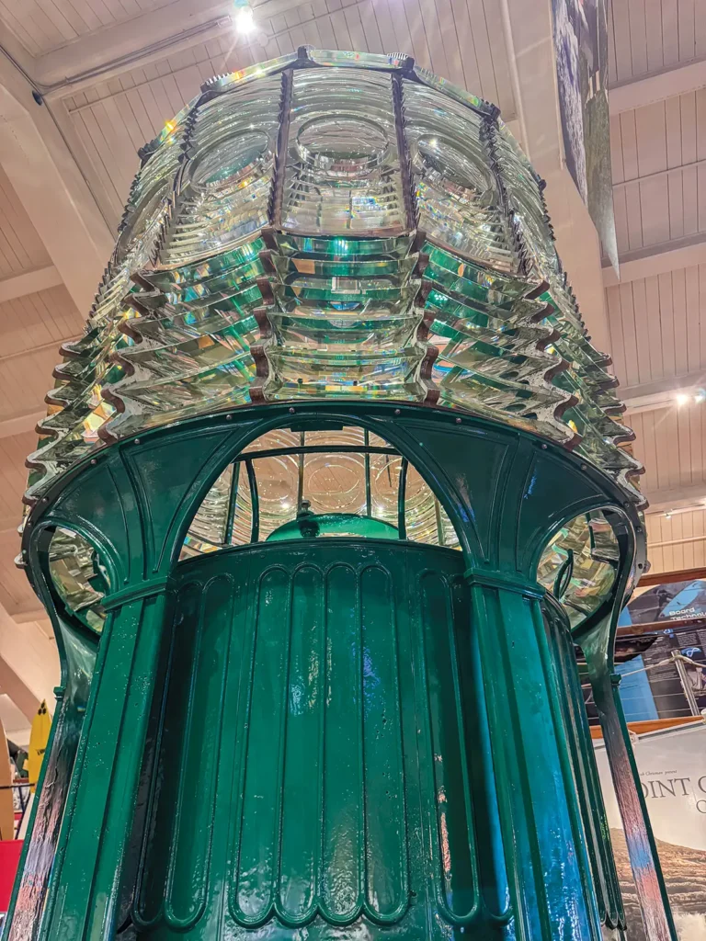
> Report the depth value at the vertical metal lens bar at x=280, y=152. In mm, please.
It's roughly 4962 mm from the lens.
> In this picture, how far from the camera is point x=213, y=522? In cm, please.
Its depth is about 550.7 cm.
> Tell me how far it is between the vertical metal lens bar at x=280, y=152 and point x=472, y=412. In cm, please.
171.3 cm
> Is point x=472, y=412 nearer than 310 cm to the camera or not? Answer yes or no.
no
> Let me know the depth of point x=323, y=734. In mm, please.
3835 mm or so.
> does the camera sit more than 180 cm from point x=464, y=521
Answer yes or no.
yes
